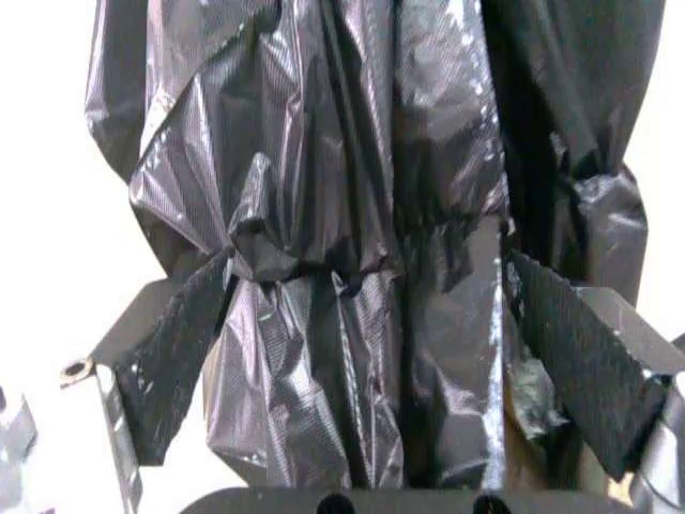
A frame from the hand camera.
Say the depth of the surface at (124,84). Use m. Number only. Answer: 0.159
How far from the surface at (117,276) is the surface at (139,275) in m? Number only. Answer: 0.014
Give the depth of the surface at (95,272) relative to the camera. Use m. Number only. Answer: 0.236
